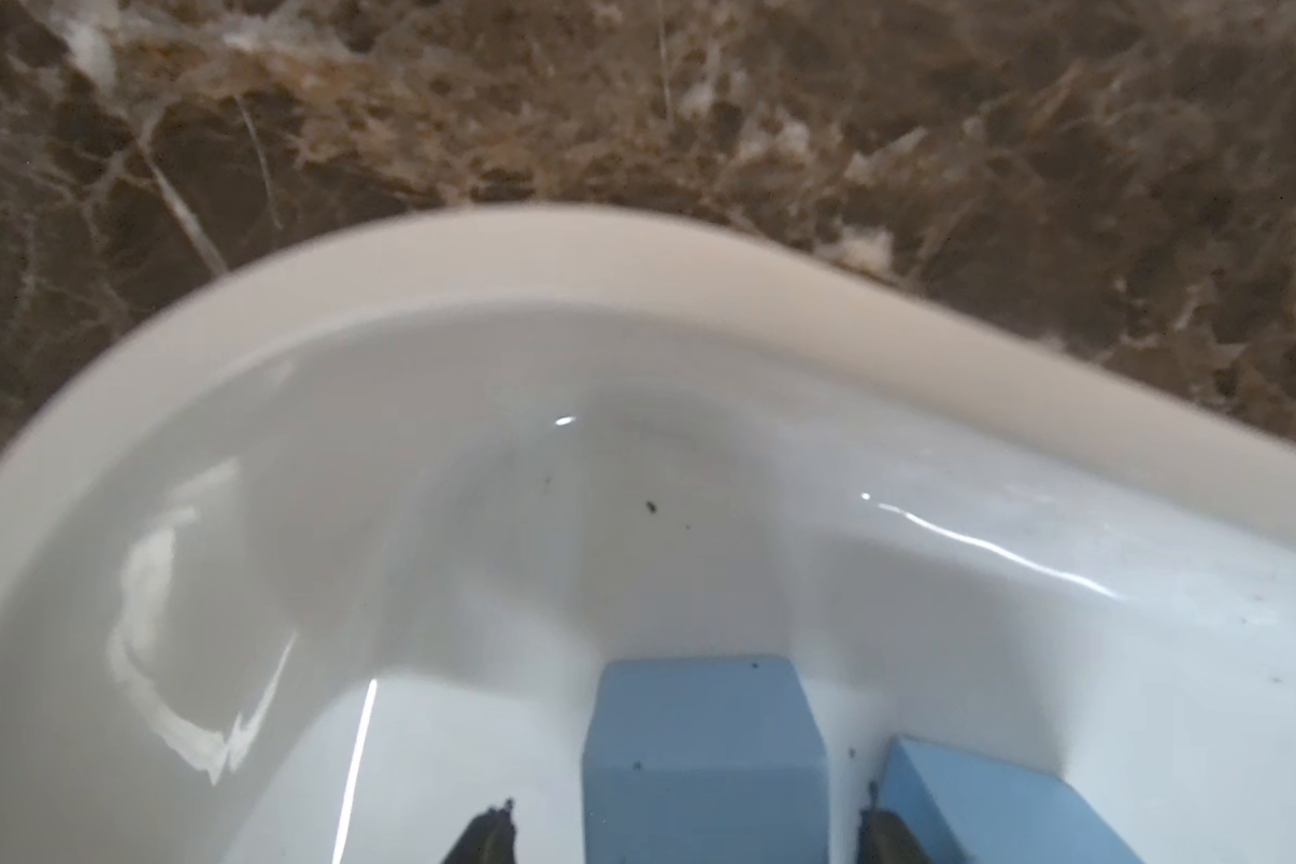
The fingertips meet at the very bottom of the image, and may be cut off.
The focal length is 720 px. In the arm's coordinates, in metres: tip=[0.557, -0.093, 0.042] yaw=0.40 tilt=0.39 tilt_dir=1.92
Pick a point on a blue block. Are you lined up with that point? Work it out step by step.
Blue block: at (702, 745)
Spot straight below the gripper: (686, 852)
Offset right in the picture ≈ 0.001 m
Offset up in the picture ≈ 0.016 m
Picture right, in the arm's axes = (cos(yaw), sin(yaw)) = (cos(0.40), sin(0.40)) = (0.921, 0.389)
Picture up, in the arm's axes = (-sin(yaw), cos(yaw)) = (-0.389, 0.921)
Move = offset right × picture right + offset up × picture up = 0.001 × (0.921, 0.389) + 0.016 × (-0.389, 0.921) = (-0.005, 0.015) m
Goal = tip + move = (0.557, -0.093) + (-0.005, 0.015) = (0.552, -0.078) m
Distance to move = √((-0.005)² + 0.015²) = 0.016 m
Lined up (within 0.02 m)? 0.016 < 0.02, so yes
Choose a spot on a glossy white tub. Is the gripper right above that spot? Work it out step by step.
Glossy white tub: at (501, 449)
Spot straight below the gripper: (686, 852)
Offset right in the picture ≈ -0.028 m
Offset up in the picture ≈ 0.049 m
Picture right, in the arm's axes = (cos(yaw), sin(yaw)) = (cos(0.40), sin(0.40)) = (0.921, 0.389)
Picture up, in the arm's axes = (-sin(yaw), cos(yaw)) = (-0.389, 0.921)
Move = offset right × picture right + offset up × picture up = -0.028 × (0.921, 0.389) + 0.049 × (-0.389, 0.921) = (-0.045, 0.034) m
Goal = tip + move = (0.557, -0.093) + (-0.045, 0.034) = (0.512, -0.059) m
Distance to move = √((-0.045)² + 0.034²) = 0.056 m
Lined up (within 0.02 m)? 0.056 ≥ 0.02, so no
